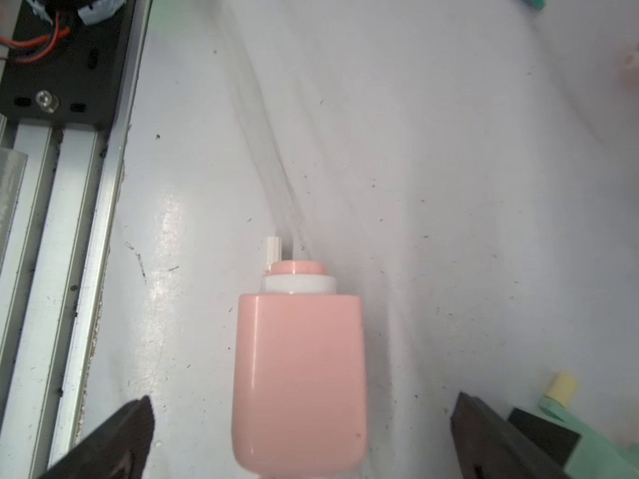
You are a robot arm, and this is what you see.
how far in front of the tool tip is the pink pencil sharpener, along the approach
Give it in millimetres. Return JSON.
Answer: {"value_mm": 25}
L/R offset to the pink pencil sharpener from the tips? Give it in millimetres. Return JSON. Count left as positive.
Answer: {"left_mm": 1}
